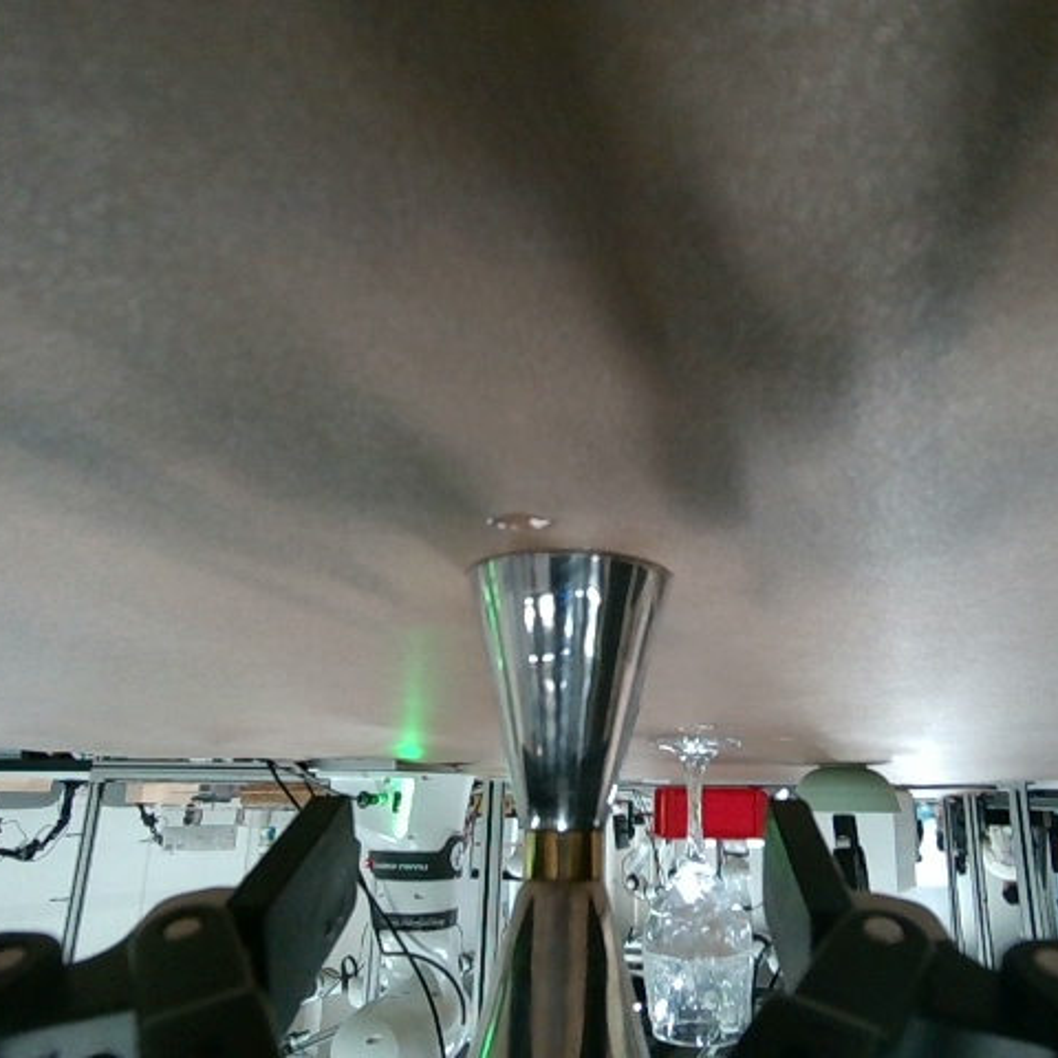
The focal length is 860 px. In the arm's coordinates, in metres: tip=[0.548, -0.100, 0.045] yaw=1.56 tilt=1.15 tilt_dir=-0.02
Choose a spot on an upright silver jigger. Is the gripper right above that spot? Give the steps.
Upright silver jigger: pixel (567, 660)
Where the gripper would land: (560, 591)
Gap right in the image ≈ 0.003 m
Gap up in the image ≈ 0.021 m (as if seen from straight overhead; perspective puts the point's pixel below the landing spot)
Image right, in the arm's axes = (cos(yaw), sin(yaw)) = (cos(1.56), sin(1.56)) = (0.011, 1.000)
Image up, in the arm's axes = (-sin(yaw), cos(yaw)) = (-1.000, 0.011)
Move = gap right · image right + gap up · image up = 0.003 · (0.011, 1.000) + 0.021 · (-1.000, 0.011) = (-0.021, 0.003) m
Target = tip + move = (0.548, -0.100) + (-0.021, 0.003) = (0.527, -0.097) m
Length of the move = √((-0.021)² + 0.003²) = 0.021 m
Lined up (within 0.02 m)? 0.021 ≥ 0.02, so no
